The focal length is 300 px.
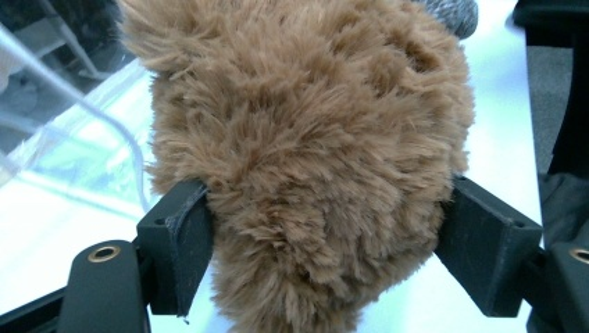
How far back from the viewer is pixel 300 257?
78 millimetres

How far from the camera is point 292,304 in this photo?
0.08 meters

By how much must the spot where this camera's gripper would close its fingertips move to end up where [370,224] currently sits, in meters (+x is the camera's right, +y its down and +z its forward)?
(0.010, 0.008, -0.035)

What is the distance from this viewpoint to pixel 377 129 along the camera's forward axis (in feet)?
0.26

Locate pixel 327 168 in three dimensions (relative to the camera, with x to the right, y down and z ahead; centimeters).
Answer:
(0.8, 0.0, 7.6)

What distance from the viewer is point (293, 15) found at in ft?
0.27

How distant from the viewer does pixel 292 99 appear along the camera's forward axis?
0.08 metres

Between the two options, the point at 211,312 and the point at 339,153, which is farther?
the point at 211,312

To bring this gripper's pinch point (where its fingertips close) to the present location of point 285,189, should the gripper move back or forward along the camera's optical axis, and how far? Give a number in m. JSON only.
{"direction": "back", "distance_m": 0.036}

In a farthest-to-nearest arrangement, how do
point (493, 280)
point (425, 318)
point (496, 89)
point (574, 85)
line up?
point (574, 85) > point (496, 89) > point (425, 318) > point (493, 280)

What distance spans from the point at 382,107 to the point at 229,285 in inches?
2.52

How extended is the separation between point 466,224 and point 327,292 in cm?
4.2

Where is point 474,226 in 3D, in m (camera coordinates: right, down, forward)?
(0.046, 0.015, 0.077)

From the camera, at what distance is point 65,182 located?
1.066 ft

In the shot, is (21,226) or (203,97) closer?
(203,97)

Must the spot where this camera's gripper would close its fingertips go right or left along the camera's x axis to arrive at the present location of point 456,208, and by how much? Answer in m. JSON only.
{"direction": "right", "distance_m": 0.035}

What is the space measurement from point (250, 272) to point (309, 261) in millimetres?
17

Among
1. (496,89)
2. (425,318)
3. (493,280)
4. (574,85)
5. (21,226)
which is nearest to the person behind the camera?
(493,280)

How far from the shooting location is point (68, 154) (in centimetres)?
35.7

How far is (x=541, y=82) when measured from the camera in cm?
131.3

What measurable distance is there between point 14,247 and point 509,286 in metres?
0.38

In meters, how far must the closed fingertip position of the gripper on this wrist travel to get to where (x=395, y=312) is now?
0.14

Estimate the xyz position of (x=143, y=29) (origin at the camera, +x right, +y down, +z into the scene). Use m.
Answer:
(-0.043, -0.039, 0.085)

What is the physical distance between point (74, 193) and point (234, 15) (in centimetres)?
32.1

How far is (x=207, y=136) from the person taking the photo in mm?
84

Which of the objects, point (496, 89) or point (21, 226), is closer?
point (21, 226)

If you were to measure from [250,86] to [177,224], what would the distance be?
1.49 inches
